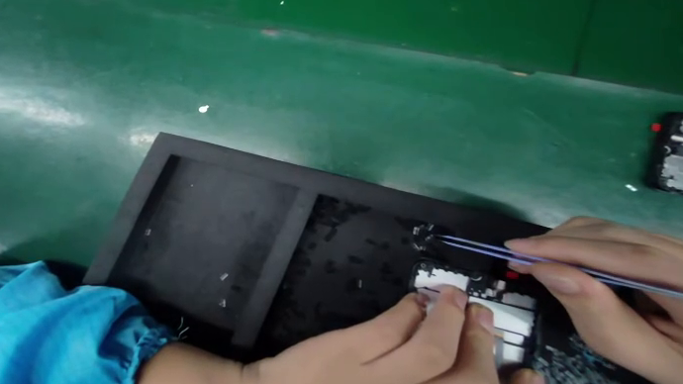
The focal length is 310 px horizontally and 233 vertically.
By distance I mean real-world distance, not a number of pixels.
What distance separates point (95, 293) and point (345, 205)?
0.19 meters

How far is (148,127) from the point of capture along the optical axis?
24.1cm

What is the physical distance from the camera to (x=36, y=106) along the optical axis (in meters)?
0.23

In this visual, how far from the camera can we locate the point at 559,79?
273 millimetres

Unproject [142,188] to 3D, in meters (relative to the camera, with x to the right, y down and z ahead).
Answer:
(-0.150, 0.000, 0.217)

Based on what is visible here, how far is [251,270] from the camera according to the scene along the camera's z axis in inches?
9.90

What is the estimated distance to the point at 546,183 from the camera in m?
0.28

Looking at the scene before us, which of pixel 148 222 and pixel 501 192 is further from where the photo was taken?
pixel 501 192

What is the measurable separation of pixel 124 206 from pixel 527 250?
0.824 ft

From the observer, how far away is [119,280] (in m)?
0.24

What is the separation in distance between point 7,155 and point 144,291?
0.22 metres

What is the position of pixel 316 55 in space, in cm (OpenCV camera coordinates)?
(-1.9, -15.3, 24.8)

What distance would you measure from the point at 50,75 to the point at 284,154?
0.26 metres

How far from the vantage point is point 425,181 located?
0.27 metres

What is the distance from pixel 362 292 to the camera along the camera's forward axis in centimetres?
26.2

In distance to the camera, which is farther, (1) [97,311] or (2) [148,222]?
(2) [148,222]

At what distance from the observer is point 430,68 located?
26.1cm

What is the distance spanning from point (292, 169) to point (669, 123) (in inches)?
10.69

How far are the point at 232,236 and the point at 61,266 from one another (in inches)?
6.28

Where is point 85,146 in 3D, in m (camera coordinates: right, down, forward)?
(-0.234, -0.050, 0.240)
